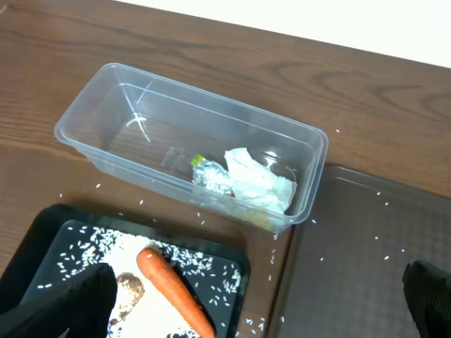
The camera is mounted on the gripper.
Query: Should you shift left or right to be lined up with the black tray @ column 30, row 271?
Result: left
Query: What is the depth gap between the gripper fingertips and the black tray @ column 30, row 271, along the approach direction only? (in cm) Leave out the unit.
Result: 20.4
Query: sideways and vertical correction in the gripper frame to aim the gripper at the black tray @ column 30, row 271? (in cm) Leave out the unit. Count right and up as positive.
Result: [-28.2, -20.3]
